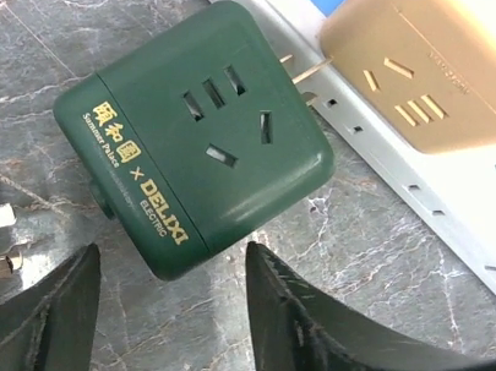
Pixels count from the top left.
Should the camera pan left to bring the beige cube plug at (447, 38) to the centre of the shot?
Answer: no
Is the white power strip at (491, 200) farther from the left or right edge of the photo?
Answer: left
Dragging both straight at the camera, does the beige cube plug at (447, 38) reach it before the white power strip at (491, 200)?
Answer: yes
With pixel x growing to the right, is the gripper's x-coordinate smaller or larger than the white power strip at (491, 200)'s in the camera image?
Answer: smaller
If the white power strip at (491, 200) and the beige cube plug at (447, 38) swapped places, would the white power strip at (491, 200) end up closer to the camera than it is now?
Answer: yes
